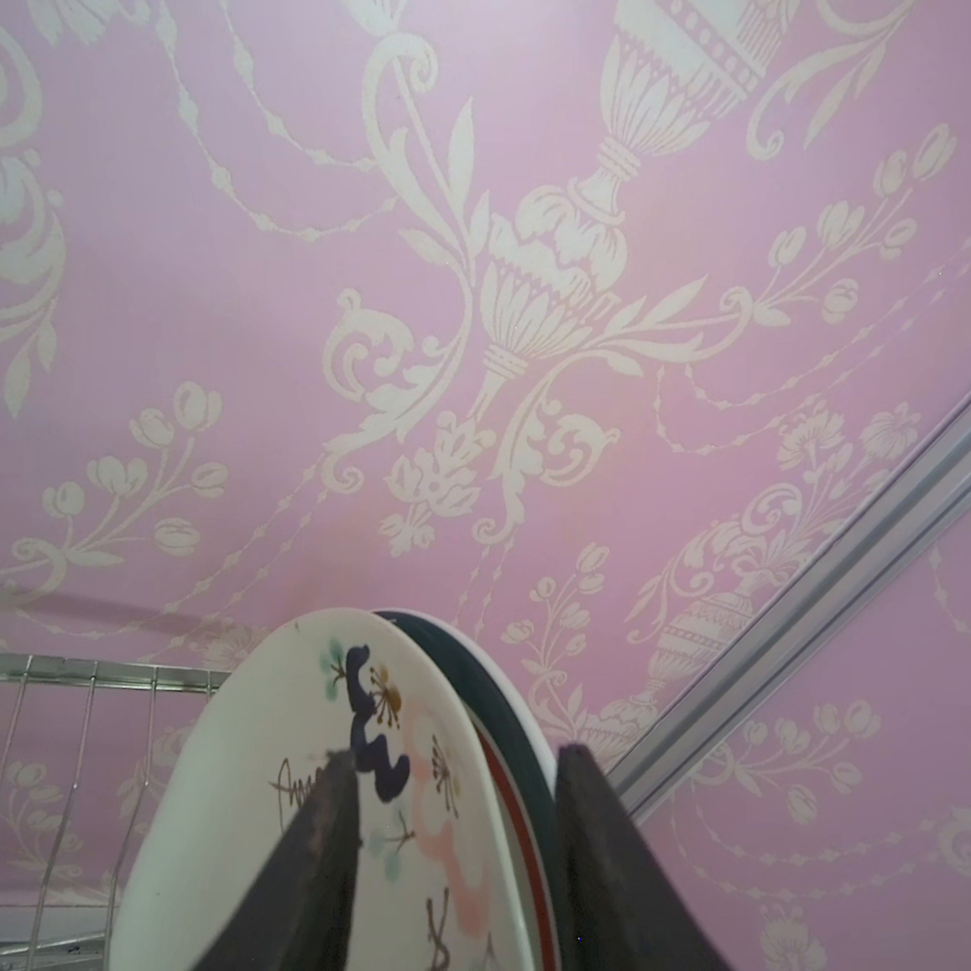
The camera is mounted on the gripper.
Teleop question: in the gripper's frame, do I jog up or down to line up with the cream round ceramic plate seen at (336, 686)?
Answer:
down
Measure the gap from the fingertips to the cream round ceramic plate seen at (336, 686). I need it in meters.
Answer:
0.124 meters
